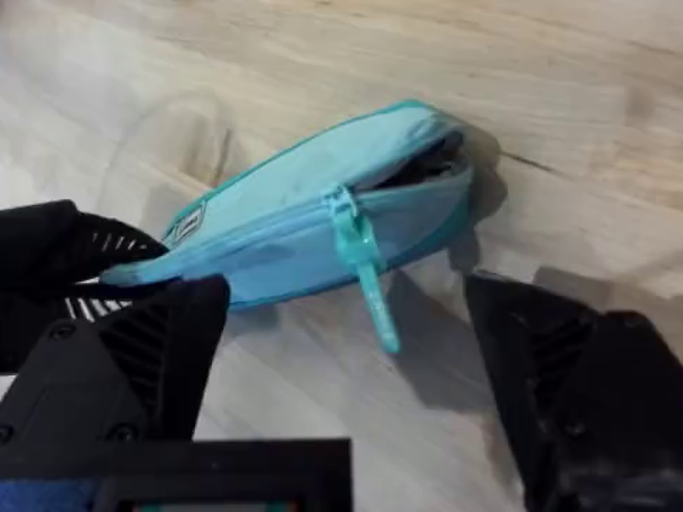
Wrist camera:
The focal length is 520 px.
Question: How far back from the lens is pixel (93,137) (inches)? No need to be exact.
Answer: Estimated at 19 in.

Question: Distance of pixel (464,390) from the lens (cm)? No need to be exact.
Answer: I'd say 28 cm.

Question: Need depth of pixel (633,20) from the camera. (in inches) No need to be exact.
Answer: That's 9 in.

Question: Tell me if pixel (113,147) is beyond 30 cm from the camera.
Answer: Yes.

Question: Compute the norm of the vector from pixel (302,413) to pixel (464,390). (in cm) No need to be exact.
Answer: approx 11 cm

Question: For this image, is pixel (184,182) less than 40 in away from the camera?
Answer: Yes.

